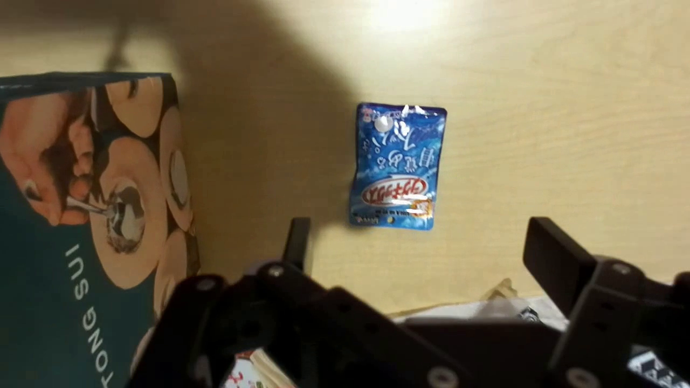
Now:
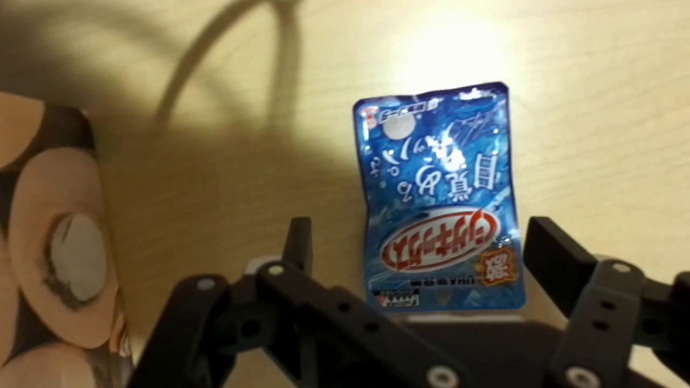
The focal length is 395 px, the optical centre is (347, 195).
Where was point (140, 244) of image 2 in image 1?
[207, 170]
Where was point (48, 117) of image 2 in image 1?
[164, 88]
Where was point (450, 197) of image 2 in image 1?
[405, 169]
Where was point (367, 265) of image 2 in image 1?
[352, 199]
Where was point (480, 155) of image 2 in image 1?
[425, 148]
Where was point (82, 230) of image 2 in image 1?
[178, 160]
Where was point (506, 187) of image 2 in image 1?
[435, 167]
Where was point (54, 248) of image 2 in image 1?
[172, 173]
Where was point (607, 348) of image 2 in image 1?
on the gripper
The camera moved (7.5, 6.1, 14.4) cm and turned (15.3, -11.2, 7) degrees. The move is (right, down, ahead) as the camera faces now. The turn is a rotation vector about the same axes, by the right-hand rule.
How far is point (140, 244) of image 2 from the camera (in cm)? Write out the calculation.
Same point in image 1: (207, 170)
Lens distortion: small
Corrected for the turn = (207, 170) rotated by (-15.3, 11.2, -7) degrees = (292, 288)
Shift in x = 292 - 140 = 152 px
Pixels from centre = 292 - 347 = -55 px
Depth = (focal length * move right - pixels from centre * move ahead) / shift = (395 * 7.5 - (-55) * 14.4) / 152 = (2962.5 - (-792)) / 152 = 3754.5 / 152 = 24.7 cm
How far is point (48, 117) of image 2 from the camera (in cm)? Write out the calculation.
Same point in image 1: (164, 88)
Lens distortion: small
Corrected for the turn = (164, 88) rotated by (-15.3, 11.2, -7) degrees = (251, 216)
Shift in x = 251 - 48 = 203 px
Pixels from centre = 251 - 347 = -96 px
Depth = (focal length * move right - pixels from centre * move ahead) / shift = (395 * 7.5 - (-96) * 14.4) / 203 = (2962.5 - (-1382.4)) / 203 = 4344.9 / 203 = 21.4 cm
